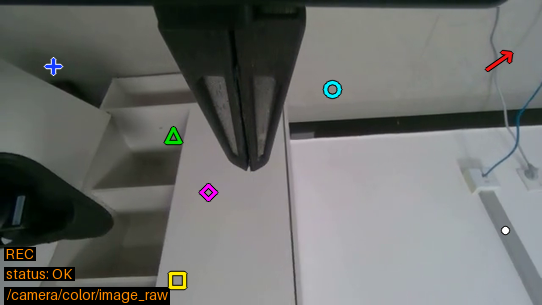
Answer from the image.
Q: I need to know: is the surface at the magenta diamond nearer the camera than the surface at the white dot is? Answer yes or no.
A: Yes
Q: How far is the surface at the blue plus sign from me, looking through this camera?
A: 0.704 m or so.
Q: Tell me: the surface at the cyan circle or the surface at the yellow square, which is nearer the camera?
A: The surface at the yellow square is closest.
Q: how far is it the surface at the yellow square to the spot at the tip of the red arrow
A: Around 0.907 m.
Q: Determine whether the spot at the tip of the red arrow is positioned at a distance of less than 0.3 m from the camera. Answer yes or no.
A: No
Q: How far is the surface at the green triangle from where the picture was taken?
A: Close to 0.722 m.
